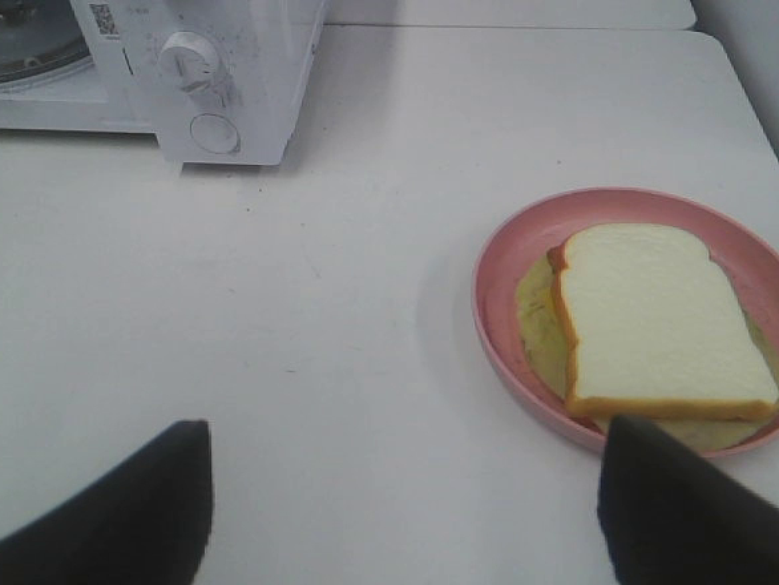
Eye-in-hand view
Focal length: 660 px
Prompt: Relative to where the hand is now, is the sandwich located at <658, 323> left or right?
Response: Right

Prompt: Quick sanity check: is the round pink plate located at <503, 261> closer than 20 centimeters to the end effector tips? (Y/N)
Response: N

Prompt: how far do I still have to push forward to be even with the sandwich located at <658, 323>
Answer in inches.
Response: 9.4 inches

